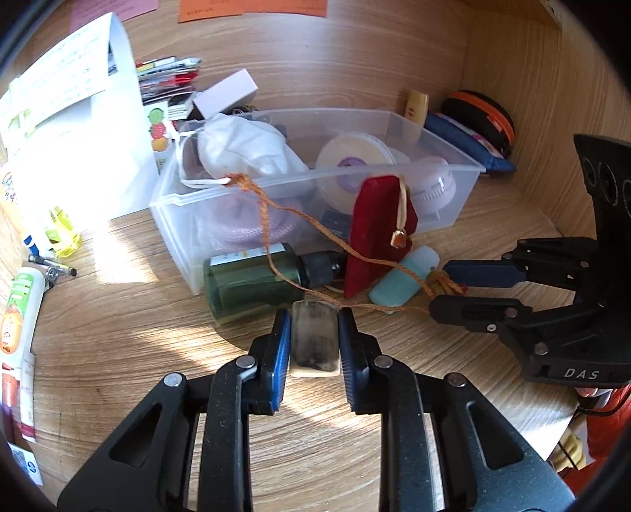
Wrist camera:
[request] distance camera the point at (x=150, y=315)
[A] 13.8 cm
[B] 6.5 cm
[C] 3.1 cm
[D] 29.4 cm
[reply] A
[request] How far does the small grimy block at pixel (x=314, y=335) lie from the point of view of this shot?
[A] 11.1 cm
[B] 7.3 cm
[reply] A
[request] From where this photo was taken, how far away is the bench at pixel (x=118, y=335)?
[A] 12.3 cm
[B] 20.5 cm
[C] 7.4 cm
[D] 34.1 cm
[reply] A
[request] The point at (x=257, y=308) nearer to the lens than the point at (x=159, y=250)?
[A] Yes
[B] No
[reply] A
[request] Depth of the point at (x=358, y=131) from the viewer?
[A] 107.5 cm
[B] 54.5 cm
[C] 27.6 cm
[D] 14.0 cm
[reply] C
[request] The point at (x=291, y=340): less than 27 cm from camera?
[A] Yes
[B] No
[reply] A
